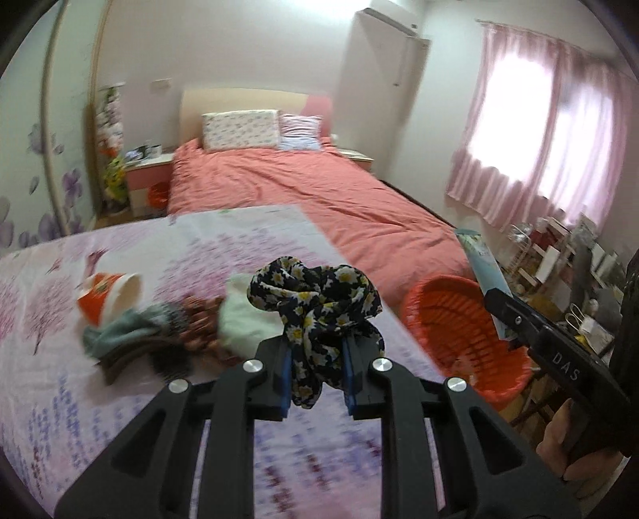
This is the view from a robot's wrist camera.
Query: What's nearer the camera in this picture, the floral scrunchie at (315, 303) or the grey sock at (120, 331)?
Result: The floral scrunchie
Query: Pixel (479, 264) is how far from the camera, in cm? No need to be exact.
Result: 17 centimetres
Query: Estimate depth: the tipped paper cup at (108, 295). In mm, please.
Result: 198 millimetres
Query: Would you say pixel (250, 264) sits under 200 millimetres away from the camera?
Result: Nope
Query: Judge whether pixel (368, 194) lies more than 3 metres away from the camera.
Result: Nope
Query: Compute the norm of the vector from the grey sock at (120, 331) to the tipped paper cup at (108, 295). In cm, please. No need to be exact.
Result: 6 centimetres
